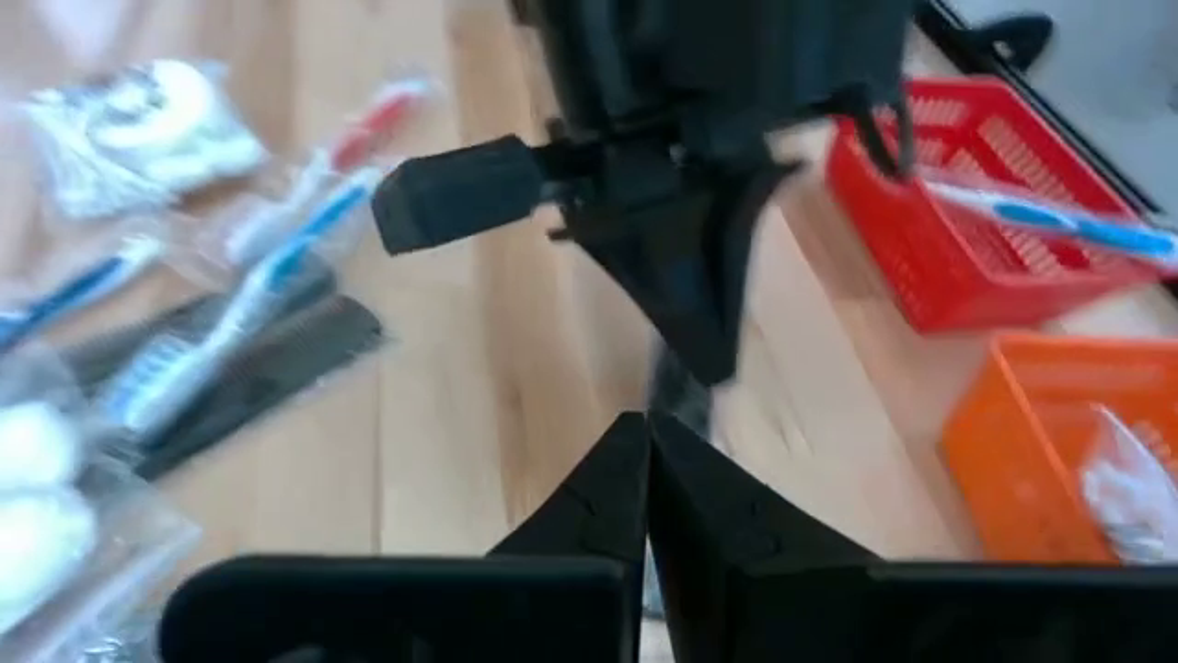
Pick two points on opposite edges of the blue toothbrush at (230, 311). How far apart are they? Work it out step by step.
Actual span ≈ 16.4 cm
Endpoints: (115, 427), (374, 168)
Apparent span = √((374 - 115)² + (427 - 168)²) = 366 px
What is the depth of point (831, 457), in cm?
25.1
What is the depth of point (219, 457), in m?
0.212
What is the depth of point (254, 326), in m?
0.242
